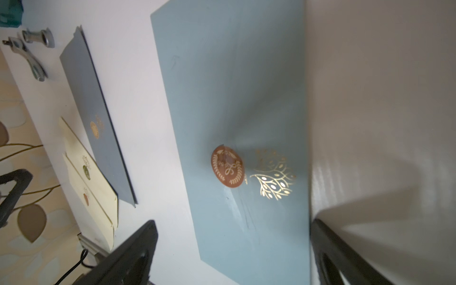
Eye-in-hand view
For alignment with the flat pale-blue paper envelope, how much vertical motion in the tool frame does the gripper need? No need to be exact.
Up by 7 cm

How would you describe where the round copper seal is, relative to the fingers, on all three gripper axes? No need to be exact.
Left by 0 cm, up by 2 cm and forward by 4 cm

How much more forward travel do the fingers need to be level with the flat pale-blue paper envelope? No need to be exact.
4 cm

